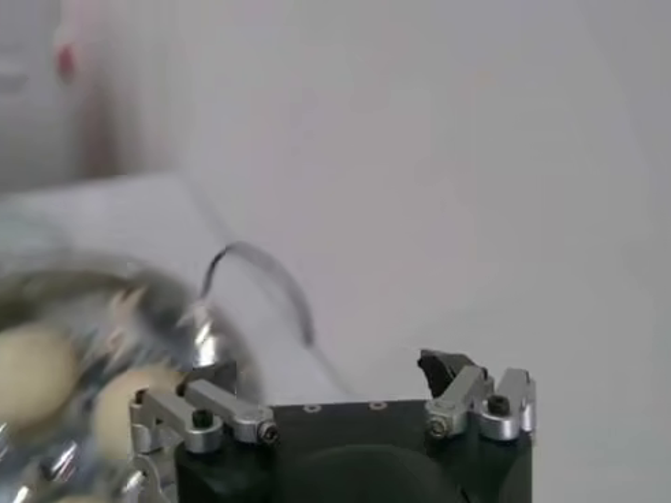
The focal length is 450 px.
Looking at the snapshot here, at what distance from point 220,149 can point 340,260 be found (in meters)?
0.29

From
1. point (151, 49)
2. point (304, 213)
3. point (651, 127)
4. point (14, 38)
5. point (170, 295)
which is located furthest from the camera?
point (14, 38)

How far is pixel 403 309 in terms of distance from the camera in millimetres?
476

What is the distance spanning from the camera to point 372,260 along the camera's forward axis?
0.50 metres

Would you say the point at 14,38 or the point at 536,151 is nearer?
the point at 536,151

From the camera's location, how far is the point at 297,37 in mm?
508

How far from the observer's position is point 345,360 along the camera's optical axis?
1.888 feet

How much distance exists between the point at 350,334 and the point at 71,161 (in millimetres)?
893

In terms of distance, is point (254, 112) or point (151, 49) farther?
point (151, 49)

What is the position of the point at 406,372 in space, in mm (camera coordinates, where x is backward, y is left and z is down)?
(-494, -77, 132)

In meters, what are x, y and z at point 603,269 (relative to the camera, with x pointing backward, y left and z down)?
(-0.312, -0.179, 0.013)

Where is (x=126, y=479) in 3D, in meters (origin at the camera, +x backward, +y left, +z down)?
(-0.318, 0.155, 0.169)

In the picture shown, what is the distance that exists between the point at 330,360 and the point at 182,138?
45.8 centimetres

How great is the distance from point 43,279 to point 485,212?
0.38 m

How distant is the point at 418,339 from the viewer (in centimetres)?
46.8

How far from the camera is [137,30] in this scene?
798 millimetres

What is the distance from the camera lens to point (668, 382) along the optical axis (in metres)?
0.30

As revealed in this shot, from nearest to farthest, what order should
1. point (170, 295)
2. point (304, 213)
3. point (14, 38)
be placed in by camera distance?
point (170, 295) < point (304, 213) < point (14, 38)

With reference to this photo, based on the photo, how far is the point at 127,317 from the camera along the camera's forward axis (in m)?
0.40

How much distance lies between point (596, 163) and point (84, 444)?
415mm

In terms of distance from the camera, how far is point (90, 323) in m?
0.40

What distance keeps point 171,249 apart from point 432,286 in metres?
0.45

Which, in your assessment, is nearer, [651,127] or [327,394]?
[651,127]
